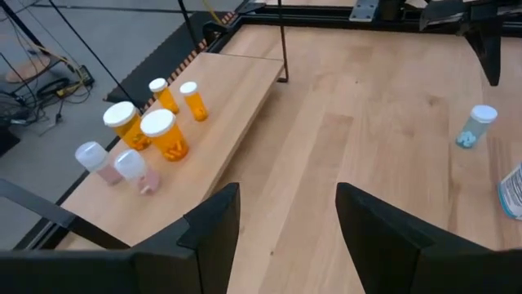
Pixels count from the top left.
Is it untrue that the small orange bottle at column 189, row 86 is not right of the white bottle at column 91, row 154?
yes

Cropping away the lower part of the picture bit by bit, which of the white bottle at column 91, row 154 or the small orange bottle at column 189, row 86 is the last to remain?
the small orange bottle

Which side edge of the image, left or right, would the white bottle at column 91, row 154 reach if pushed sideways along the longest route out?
right

